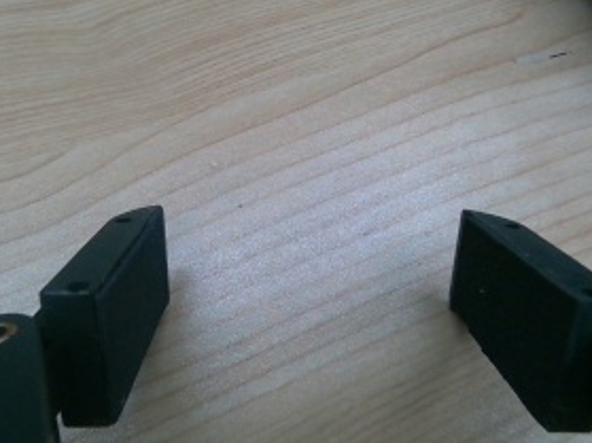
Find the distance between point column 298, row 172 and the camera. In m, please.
About 0.124 m.
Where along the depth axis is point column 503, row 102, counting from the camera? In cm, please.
About 14.2 cm.
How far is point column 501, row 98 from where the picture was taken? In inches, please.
About 5.6 in.
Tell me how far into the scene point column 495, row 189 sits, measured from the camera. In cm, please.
About 12.7 cm.
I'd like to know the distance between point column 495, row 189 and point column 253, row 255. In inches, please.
About 2.7 in.
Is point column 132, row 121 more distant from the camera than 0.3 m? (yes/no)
No.
